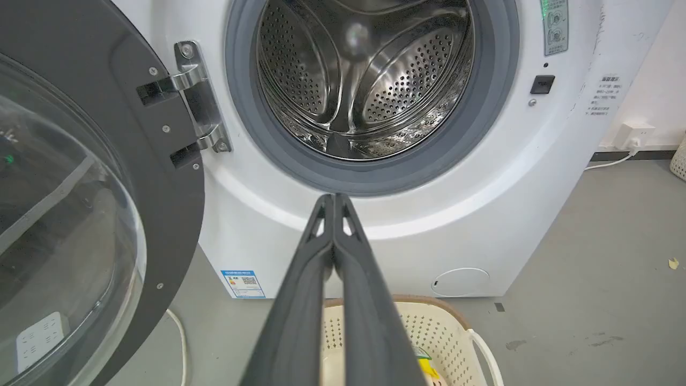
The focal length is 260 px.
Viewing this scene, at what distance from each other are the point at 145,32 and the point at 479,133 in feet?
1.33

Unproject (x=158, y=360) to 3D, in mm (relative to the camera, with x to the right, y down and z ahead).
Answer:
(-379, 365, 533)

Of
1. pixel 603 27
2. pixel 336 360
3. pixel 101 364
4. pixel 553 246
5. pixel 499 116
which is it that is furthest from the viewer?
pixel 553 246

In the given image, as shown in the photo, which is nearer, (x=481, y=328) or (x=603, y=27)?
(x=603, y=27)

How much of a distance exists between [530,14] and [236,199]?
0.44m

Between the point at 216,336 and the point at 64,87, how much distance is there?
551 mm

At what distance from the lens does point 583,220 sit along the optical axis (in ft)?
2.44

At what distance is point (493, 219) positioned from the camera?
0.41 m

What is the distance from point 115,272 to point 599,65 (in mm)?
560

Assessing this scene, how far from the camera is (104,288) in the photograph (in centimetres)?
27.6

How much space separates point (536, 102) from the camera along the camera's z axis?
1.028ft

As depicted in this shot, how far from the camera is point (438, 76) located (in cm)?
67.0

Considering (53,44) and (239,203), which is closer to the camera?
(53,44)

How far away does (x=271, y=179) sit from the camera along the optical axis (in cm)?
40.6

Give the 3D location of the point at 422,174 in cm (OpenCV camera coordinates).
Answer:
(12.2, -1.8, 38.6)

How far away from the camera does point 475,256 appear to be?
47.5cm

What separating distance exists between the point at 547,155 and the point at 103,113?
49.6 cm

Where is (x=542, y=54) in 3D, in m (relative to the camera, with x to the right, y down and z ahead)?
(0.227, -0.148, 0.282)

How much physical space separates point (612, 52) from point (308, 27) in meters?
0.56

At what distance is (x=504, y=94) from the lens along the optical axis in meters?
0.31

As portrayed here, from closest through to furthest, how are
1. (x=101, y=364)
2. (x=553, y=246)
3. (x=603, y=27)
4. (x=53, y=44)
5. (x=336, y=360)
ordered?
(x=53, y=44), (x=101, y=364), (x=603, y=27), (x=336, y=360), (x=553, y=246)

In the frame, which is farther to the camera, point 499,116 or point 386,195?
point 386,195

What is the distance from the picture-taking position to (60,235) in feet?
0.85
